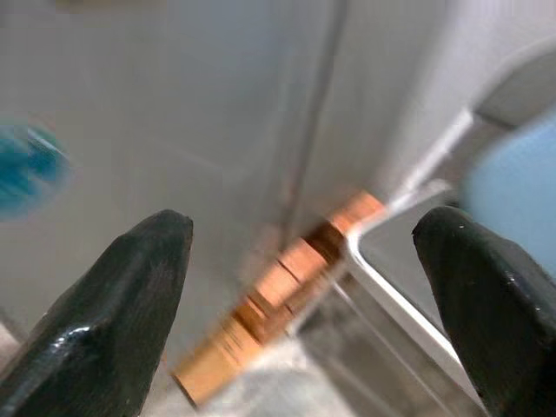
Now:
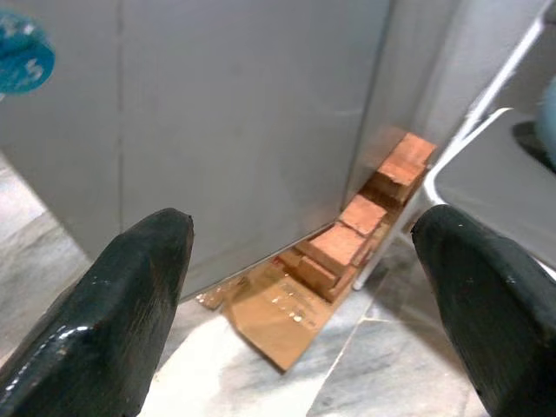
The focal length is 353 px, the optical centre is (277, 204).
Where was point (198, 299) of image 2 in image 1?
hidden
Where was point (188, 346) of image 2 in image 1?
hidden
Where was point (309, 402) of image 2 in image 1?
out of view
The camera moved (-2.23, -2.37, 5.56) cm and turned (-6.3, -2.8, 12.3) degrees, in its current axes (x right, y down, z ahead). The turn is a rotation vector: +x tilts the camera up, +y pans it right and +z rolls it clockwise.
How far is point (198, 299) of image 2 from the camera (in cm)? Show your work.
Same point in image 1: hidden, so can't triangulate
Depth ≈ 88.1 cm
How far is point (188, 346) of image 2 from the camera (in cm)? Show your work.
Same point in image 1: hidden, so can't triangulate
Depth ≈ 81.8 cm
